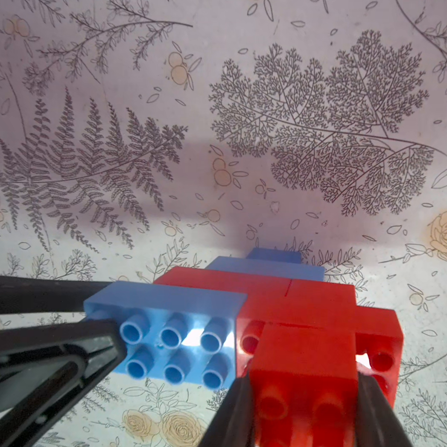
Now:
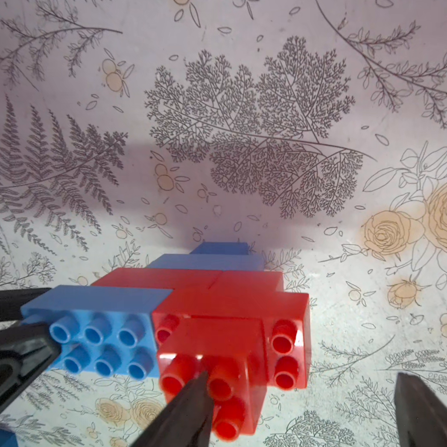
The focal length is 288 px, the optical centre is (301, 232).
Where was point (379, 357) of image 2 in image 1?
[439, 368]
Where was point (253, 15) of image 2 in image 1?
[328, 9]
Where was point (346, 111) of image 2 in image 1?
[418, 105]
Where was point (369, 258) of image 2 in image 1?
[435, 259]
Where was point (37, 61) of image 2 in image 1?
[102, 54]
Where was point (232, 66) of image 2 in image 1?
[303, 59]
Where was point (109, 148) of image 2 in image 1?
[166, 142]
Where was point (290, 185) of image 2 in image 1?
[354, 181]
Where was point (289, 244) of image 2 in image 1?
[349, 244]
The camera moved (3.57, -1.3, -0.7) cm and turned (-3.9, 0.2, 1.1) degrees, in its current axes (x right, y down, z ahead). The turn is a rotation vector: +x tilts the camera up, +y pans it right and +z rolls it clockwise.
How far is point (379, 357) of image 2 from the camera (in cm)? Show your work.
Same point in image 1: (439, 368)
Lens distortion: small, but non-square pixels can throw off triangulation
Depth ≈ 19.6 cm
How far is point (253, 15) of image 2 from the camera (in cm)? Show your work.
Same point in image 1: (328, 9)
Lens distortion: small, but non-square pixels can throw off triangulation
Depth ≈ 14.6 cm
